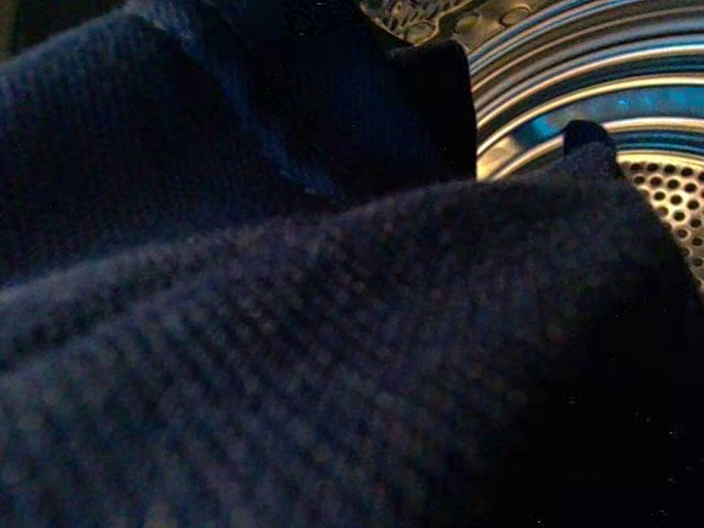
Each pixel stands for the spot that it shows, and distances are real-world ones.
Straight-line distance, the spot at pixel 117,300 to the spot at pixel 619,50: 46.8 centimetres.
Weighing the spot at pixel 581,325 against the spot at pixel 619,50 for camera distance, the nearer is the spot at pixel 581,325.
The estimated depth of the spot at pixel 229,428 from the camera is 5.4 centimetres.
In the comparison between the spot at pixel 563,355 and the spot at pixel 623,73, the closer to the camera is the spot at pixel 563,355.
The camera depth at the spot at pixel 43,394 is 5.1 centimetres.
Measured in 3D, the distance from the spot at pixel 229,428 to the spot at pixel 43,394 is 2.1 centimetres.
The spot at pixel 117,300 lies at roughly 6.4 centimetres from the camera.
